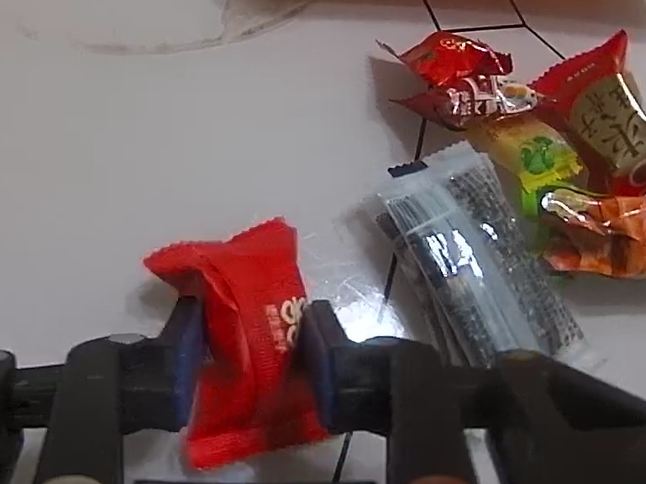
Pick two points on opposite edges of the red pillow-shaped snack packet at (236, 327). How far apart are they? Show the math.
Real size ≈ 5.5 cm
Edges: (219, 240), (262, 453)
Apparent size = sqrt((262 - 219)^2 + (453 - 240)^2) = 217 px
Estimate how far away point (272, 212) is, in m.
0.206
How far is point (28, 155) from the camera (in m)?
0.208
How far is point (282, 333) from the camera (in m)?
0.148
